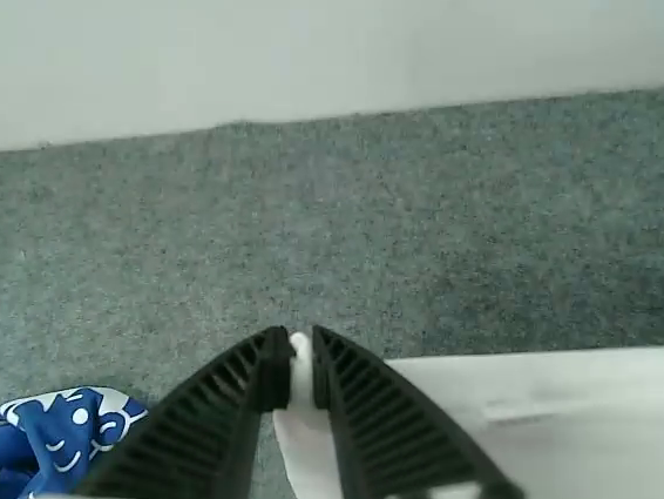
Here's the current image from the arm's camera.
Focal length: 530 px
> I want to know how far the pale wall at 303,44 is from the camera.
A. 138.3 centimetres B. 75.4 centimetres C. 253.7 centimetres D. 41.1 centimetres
D.
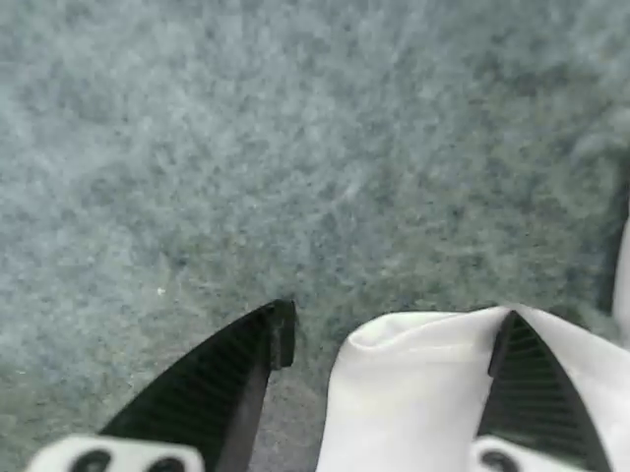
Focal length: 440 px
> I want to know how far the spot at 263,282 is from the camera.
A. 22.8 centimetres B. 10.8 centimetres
B.
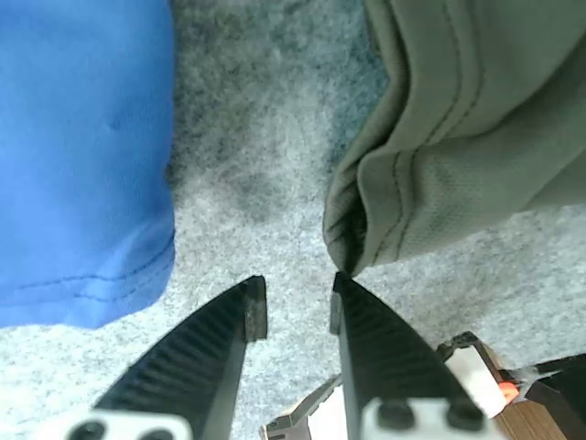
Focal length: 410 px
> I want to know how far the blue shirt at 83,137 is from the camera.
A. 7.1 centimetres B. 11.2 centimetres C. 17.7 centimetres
A.
